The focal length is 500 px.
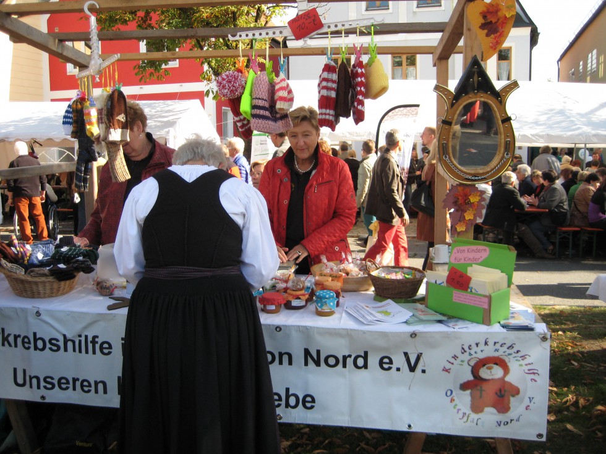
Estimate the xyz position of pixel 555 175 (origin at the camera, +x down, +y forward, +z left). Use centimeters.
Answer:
(-80, 786, -396)

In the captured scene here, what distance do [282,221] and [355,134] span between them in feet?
22.2

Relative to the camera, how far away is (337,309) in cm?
247

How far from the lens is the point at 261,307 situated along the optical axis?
2422 millimetres

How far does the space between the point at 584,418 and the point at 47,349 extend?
3.12m

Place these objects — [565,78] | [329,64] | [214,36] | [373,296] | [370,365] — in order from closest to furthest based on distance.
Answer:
[370,365], [373,296], [329,64], [214,36], [565,78]

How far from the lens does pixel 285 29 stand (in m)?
3.32

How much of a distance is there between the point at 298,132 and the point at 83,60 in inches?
91.9

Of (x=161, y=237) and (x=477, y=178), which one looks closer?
(x=161, y=237)

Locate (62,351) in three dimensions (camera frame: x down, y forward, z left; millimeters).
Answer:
(617, 2492, 1196)

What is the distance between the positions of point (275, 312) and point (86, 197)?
3066 mm

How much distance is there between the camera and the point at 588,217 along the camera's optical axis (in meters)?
7.48

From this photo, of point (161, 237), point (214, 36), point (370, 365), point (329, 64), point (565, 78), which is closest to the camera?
point (161, 237)

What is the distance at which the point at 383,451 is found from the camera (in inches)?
107

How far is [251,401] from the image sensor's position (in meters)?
1.91

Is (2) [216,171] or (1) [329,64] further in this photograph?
(1) [329,64]

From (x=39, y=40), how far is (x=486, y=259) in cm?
353

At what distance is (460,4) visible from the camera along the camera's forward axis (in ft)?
9.37

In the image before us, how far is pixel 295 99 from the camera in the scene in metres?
9.56

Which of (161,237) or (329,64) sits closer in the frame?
(161,237)

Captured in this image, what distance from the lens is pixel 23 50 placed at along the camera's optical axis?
54.4 ft

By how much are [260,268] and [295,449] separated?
1.33 meters

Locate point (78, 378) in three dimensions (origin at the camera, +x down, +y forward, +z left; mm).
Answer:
(756, 2494, 1114)
